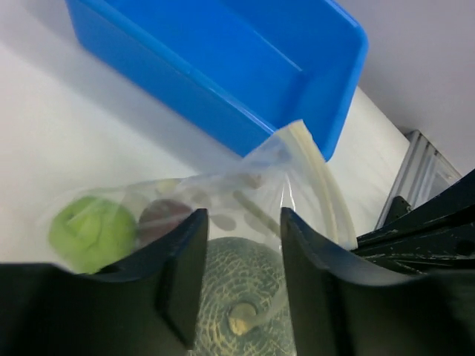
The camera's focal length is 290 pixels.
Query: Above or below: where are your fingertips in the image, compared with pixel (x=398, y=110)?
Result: below
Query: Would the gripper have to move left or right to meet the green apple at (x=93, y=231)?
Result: left
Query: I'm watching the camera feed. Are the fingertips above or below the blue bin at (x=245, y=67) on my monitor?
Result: below
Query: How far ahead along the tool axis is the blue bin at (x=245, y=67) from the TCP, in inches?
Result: 15.7 in
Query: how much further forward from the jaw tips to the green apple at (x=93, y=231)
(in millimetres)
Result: 82 mm
